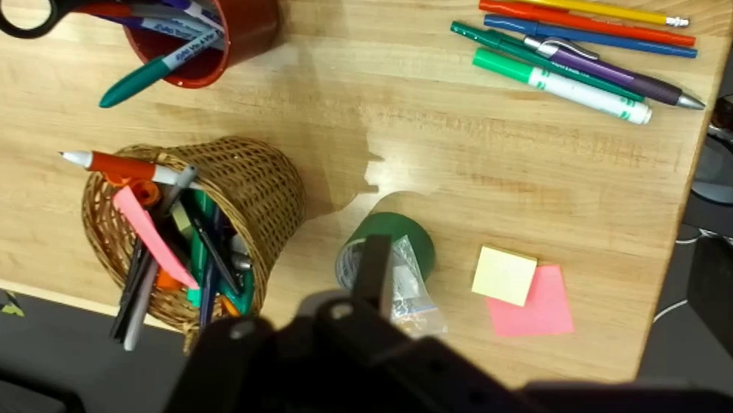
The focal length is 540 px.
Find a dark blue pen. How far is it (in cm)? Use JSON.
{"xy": [530, 27], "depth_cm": 39.4}
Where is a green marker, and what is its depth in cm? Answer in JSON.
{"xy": [497, 41], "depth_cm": 40.5}
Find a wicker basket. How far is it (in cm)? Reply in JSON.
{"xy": [250, 180], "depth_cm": 45.0}
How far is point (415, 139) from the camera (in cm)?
46.7
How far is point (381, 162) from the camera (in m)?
0.487
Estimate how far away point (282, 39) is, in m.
0.457
